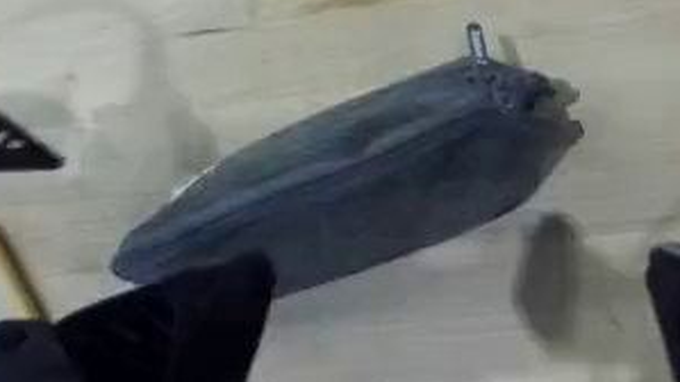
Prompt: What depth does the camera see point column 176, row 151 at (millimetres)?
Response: Roughly 507 millimetres.

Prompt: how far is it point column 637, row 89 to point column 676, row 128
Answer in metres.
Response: Roughly 0.028 metres.

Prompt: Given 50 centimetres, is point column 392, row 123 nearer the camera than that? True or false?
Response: True.

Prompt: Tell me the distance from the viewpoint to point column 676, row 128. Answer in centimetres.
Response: Roughly 39.8 centimetres.

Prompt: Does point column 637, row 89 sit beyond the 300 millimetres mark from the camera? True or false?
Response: True.

